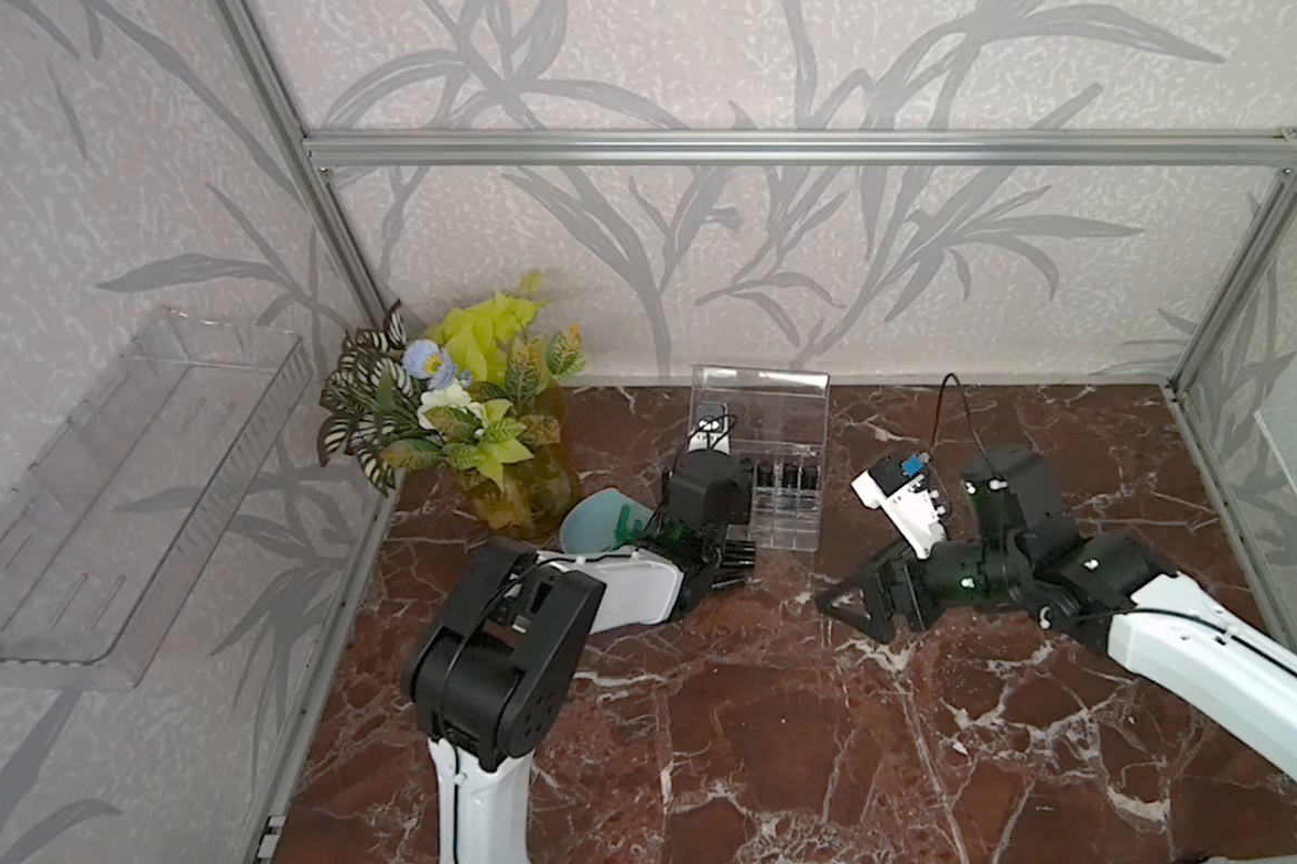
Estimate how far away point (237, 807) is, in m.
0.881
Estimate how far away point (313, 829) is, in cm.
83.8
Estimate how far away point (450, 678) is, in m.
0.530
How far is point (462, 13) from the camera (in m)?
0.867
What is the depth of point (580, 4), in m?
0.861
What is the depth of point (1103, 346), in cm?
123.5
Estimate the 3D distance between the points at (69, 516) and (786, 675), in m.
0.684
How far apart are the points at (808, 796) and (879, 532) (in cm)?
34.7
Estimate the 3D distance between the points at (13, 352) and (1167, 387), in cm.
135.4
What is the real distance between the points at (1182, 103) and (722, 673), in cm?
85.6
